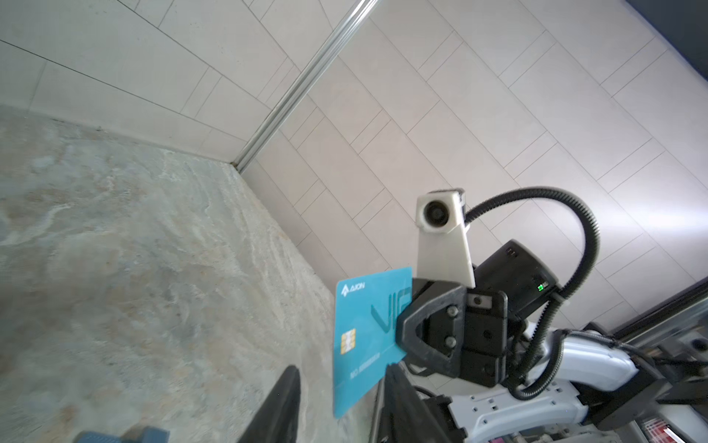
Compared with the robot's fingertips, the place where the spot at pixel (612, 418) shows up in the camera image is lower.
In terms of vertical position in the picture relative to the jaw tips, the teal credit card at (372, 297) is further up.
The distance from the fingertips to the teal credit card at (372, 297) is 0.044 meters.
